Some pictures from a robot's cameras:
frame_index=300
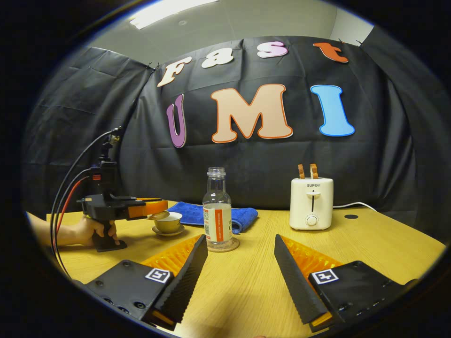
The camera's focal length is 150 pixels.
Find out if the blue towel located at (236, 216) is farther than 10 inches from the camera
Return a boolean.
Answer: true
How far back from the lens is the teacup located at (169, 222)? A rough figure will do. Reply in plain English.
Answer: Approximately 13 inches.
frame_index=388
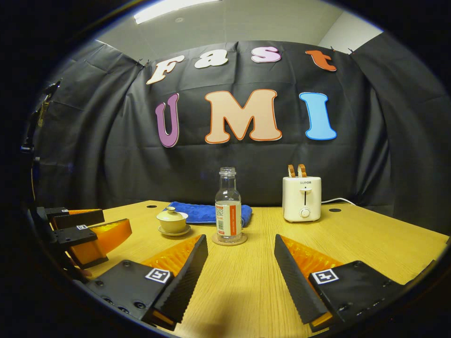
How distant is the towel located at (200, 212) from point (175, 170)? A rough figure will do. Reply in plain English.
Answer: Looks like 14 inches.
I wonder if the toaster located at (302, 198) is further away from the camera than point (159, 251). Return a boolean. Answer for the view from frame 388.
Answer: true
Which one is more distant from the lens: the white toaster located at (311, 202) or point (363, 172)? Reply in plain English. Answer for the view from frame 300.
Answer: Point (363, 172) lies farther out.
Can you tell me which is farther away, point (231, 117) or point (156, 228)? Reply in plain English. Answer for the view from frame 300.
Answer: point (231, 117)
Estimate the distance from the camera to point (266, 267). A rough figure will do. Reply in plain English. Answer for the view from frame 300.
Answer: I'd say 8 inches.
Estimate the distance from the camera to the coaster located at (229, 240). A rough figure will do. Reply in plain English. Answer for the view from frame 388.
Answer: 12 inches from the camera.
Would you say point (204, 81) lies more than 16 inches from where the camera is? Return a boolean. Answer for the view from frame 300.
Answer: true
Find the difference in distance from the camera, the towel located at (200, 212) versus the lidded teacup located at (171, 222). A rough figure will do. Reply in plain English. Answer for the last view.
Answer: The gap is 6 inches.
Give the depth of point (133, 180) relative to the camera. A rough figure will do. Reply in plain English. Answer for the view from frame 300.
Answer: That's 32 inches.
